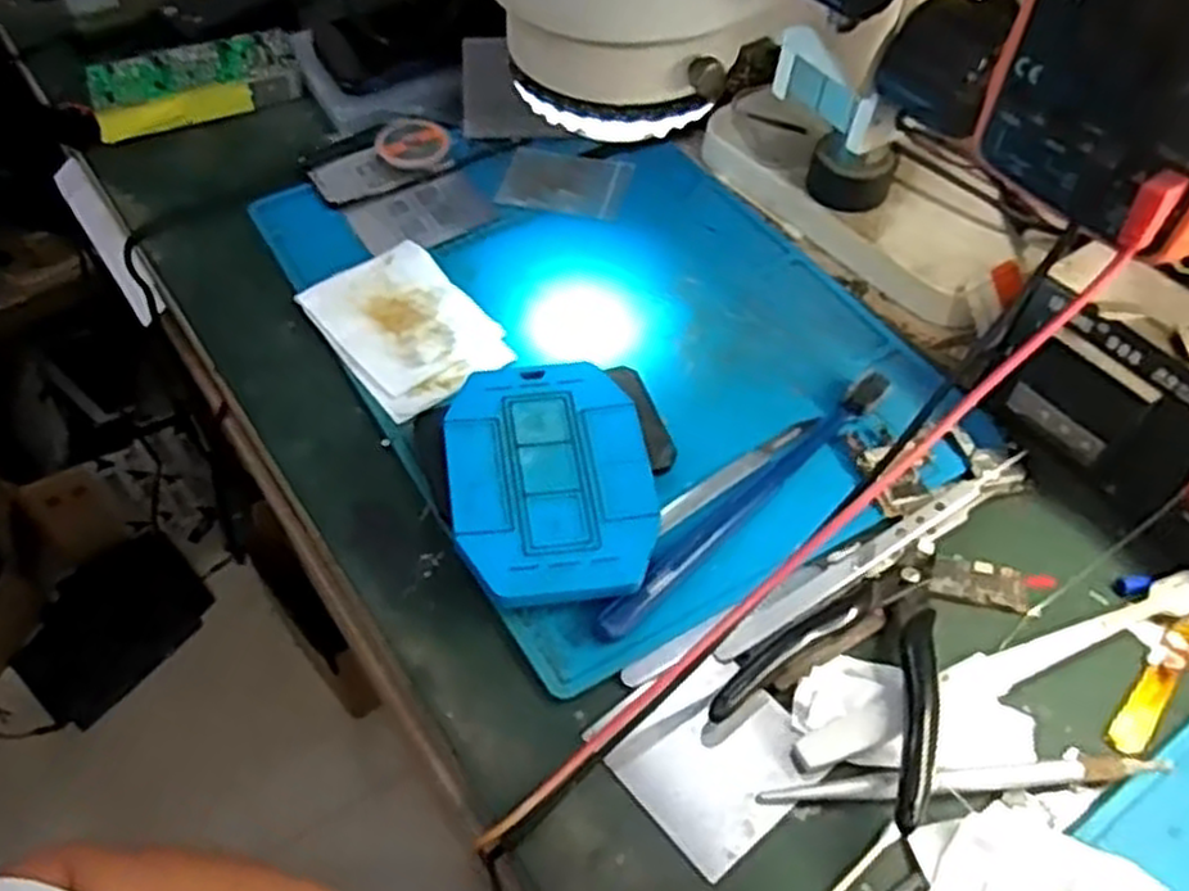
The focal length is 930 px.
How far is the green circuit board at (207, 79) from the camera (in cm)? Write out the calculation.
Edges: (92, 107), (296, 62)
Actual size parallel to the image plane ≈ 13.8 cm
Apparent size = sqrt((296 - 92)^2 + (107 - 62)^2) = 209 px
Distance = focal length * actual size / apparent size = 930 * 13.8 / 209 = 61.4 cm
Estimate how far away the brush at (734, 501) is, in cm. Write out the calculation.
Edges: (598, 634), (881, 373)
Actual size parallel to the image plane ≈ 16.8 cm
Apparent size = sqrt((881 - 598)^2 + (634 - 373)^2) = 385 px
Distance = focal length * actual size / apparent size = 930 * 16.8 / 385 = 40.6 cm
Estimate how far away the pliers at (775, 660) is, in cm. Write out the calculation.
Edges: (900, 563), (900, 829)
Actual size parallel to the image plane ≈ 10.1 cm
Apparent size = 829 - 563 = 266 px
Distance = focal length * actual size / apparent size = 930 * 10.1 / 266 = 35.3 cm
